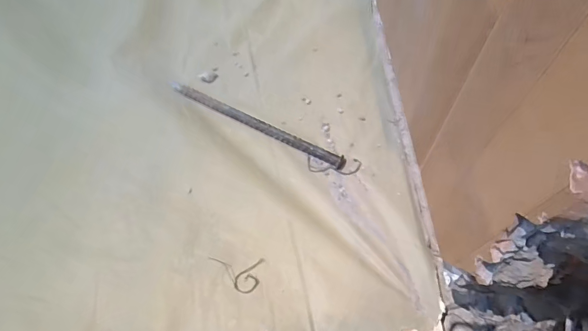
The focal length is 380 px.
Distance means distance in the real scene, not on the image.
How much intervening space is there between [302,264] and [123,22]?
2.981 ft

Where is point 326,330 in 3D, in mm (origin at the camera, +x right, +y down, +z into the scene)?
(41, 207, 475)

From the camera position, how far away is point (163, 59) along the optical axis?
0.710 metres

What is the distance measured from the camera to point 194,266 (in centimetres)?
52.2

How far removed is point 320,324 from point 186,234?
0.226m

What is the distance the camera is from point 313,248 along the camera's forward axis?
52.3cm

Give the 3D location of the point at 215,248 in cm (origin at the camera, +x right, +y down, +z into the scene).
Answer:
(-11.1, 11.8, 53.4)

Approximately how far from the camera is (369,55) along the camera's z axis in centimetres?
66.6

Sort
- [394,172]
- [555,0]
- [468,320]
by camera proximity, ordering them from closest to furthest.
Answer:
[468,320], [394,172], [555,0]

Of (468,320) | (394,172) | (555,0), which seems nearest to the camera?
(468,320)

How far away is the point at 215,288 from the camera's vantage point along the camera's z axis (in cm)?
50.8

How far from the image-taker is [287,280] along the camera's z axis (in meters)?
0.506

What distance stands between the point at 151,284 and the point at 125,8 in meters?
0.863

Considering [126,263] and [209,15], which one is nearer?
[126,263]

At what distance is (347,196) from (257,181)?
0.137 metres

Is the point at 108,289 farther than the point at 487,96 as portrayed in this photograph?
No

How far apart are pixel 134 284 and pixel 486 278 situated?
1.452 feet

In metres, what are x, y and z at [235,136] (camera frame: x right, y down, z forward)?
(-0.094, -0.046, 0.609)

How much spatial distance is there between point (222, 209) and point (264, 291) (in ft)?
0.446

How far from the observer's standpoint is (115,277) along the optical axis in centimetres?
52.1

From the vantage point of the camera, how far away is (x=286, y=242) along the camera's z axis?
0.529 m

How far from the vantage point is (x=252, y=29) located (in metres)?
0.736

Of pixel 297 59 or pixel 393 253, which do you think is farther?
pixel 297 59
